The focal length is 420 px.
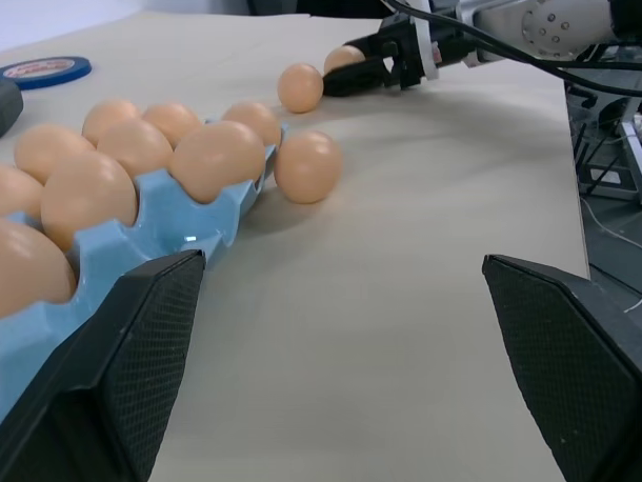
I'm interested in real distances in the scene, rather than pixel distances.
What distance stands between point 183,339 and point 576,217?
24.1 cm

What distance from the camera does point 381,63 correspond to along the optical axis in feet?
1.263

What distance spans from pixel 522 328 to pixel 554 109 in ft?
1.176

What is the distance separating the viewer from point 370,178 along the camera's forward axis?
28.4cm

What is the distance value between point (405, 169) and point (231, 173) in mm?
130

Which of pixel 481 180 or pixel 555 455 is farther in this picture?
pixel 481 180

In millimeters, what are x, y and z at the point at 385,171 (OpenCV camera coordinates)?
(45, -49, 291)

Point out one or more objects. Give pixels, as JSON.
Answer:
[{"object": "carton", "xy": [138, 260]}]

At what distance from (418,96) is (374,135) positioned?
0.104 m

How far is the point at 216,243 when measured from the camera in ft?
0.608

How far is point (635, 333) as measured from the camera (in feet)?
0.212

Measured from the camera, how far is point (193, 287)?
0.312ft

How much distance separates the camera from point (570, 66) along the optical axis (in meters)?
0.337

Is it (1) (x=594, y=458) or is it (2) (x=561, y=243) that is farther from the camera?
(2) (x=561, y=243)

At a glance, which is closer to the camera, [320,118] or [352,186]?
[352,186]

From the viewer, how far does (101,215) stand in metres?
0.183

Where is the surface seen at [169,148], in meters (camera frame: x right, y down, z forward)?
(-0.086, -0.053, 0.236)

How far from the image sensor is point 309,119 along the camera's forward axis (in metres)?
0.376
